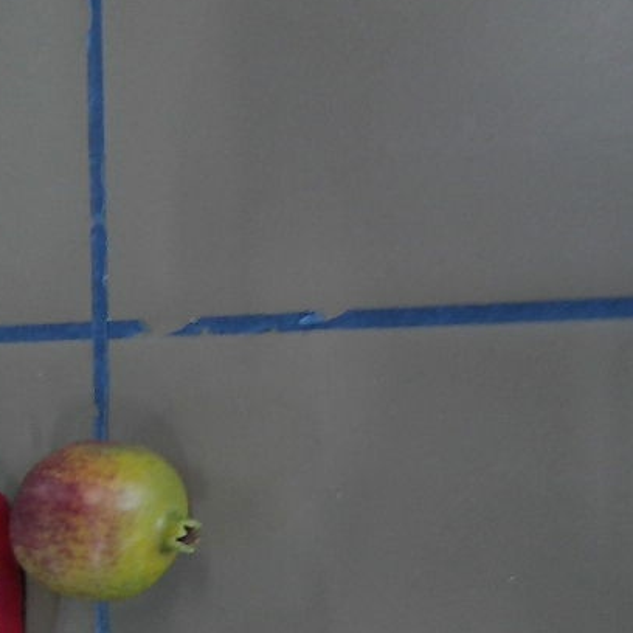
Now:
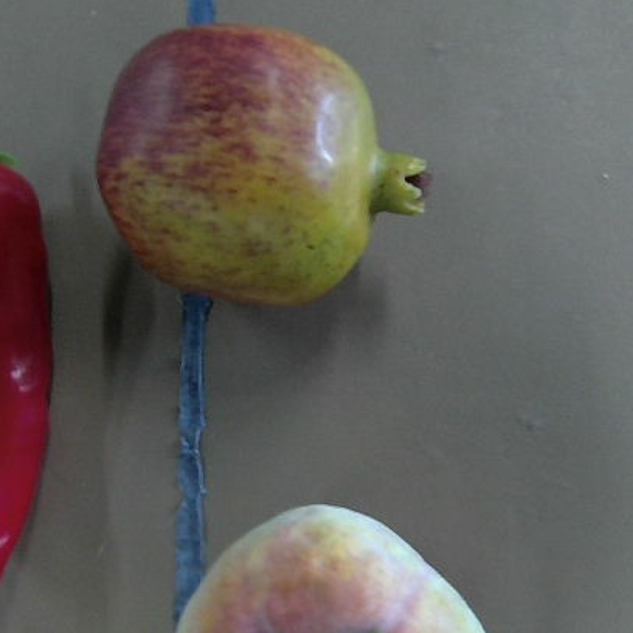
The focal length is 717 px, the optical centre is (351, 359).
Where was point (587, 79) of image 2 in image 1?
[331, 427]
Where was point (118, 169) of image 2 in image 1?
[18, 545]
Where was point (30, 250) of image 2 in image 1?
[4, 537]
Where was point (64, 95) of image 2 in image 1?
[29, 423]
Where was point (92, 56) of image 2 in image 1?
[44, 398]
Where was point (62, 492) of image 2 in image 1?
out of view
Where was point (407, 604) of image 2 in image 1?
out of view
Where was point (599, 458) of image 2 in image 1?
out of view
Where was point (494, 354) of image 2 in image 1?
[272, 605]
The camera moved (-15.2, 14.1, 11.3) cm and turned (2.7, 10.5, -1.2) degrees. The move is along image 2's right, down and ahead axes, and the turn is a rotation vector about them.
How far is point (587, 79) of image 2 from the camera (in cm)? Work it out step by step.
Same point in image 1: (331, 427)
Lens distortion: small
Without the rotation = (331, 427) rotated by (-2.7, -10.5, 1.2) degrees = (195, 461)
Parallax in x = 195 − 587 = -392 px
Pixels from centre = 195 − 351 = -156 px
Depth = (focal length × move right − pixels from centre × move ahead) / parallax = (717 × (-15.2) − (-156) × 11.3) / (-392) = (-10898.4 − (-1762.8)) / (-392) = -9135.6 / (-392) = 23.3 cm
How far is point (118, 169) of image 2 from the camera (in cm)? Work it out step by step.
Same point in image 1: (18, 545)
Lens distortion: small
Without the rotation = (18, 545) rotated by (-2.7, -10.5, 1.2) degrees = (-170, 596)
Parallax in y = 596 − 169 = 427 px
Pixels from centre = 596 − 359 = 237 px
Depth = (focal length × move down − pixels from centre × move ahead) / parallax = (717 × 14.1 − 237 × 11.3) / 427 = (10109.7 − 2678.1) / 427 = 7431.6 / 427 = 17.4 cm
